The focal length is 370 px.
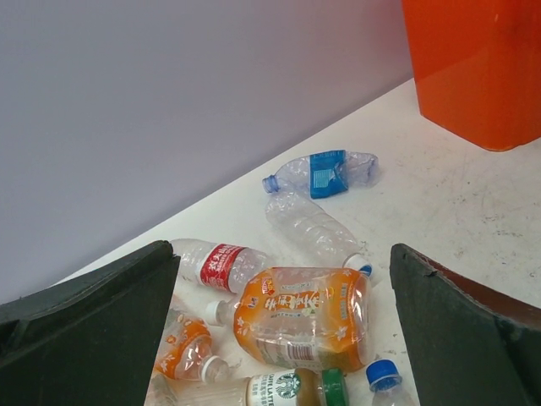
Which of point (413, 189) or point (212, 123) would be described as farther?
point (212, 123)

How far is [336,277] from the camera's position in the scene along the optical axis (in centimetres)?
39.4

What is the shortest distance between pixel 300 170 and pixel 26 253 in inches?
19.88

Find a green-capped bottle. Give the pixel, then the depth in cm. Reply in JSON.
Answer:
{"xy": [292, 388], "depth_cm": 34.0}

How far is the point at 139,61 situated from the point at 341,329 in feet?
1.726

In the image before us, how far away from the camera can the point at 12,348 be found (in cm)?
6.6

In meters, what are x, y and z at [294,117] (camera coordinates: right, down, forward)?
(0.053, -0.185, 0.791)

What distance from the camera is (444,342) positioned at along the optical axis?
3.62 inches

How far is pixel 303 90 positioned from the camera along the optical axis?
30.52 inches

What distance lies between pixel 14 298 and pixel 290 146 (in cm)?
60.6

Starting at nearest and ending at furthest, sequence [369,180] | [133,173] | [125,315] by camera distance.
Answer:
[125,315] → [369,180] → [133,173]

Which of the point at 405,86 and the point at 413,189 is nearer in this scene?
the point at 413,189

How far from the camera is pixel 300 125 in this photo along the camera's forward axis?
80.7 centimetres

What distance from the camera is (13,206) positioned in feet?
2.049

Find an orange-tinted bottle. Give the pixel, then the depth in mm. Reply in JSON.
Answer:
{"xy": [304, 317], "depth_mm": 382}

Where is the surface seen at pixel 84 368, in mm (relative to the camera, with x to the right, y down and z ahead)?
(-44, 39, 88)

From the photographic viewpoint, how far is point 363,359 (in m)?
0.362

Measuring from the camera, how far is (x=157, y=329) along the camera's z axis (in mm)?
132

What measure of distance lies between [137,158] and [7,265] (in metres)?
0.288
